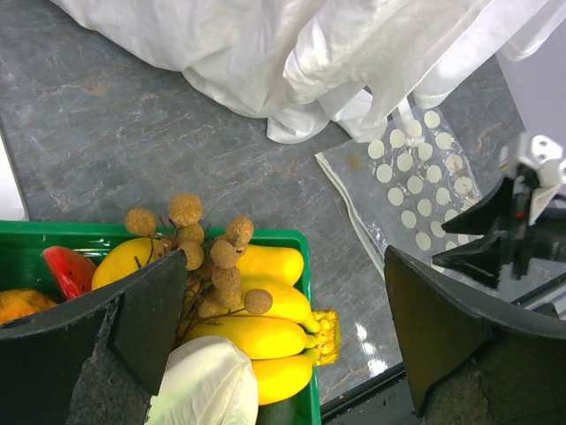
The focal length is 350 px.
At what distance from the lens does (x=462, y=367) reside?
82mm

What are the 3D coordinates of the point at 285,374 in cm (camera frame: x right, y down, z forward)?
(-0.2, 14.2, 30.4)

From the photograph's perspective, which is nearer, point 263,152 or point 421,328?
point 421,328

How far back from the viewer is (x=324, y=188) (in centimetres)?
50.5

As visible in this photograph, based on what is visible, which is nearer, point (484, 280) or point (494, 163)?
point (484, 280)

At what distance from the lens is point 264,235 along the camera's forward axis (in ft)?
1.25

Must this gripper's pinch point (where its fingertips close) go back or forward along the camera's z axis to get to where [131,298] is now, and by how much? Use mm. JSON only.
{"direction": "back", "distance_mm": 52}

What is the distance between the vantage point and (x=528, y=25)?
26.4cm

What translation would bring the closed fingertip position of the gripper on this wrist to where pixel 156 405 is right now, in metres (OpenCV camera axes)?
(-0.083, 0.106, 0.073)

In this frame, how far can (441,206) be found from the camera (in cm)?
59.8

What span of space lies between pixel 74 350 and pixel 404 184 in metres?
0.56

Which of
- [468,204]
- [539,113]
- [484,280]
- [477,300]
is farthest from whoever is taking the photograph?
[539,113]

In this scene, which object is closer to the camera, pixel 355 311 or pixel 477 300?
pixel 477 300

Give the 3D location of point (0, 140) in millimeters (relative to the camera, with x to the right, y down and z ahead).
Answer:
(-284, -72, 339)

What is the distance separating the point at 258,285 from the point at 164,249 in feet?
0.30

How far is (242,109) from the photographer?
0.42 meters

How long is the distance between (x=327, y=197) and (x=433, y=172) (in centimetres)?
23.2

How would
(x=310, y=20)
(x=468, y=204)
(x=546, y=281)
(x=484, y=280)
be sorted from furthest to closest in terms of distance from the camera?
(x=546, y=281)
(x=468, y=204)
(x=484, y=280)
(x=310, y=20)

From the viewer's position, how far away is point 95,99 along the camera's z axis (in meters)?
0.40

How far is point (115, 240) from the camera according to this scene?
326 mm

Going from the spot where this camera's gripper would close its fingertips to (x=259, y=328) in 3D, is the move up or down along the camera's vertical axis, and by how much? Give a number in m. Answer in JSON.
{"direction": "down", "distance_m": 0.083}

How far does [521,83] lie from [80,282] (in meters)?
0.94

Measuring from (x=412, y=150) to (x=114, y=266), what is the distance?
496 millimetres

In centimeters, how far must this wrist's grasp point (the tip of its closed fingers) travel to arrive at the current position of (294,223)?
32.2

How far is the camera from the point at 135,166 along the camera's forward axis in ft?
1.32

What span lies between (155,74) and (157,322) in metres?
0.41

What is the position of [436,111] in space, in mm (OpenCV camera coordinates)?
(262, -181, 610)
